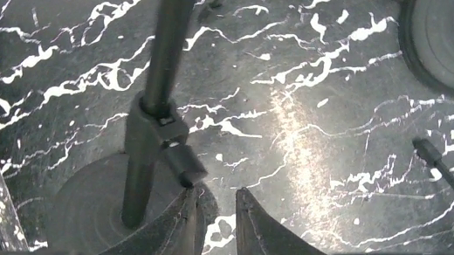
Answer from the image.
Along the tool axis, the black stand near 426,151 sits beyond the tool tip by 8.8 cm.
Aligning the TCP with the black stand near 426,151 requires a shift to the right.
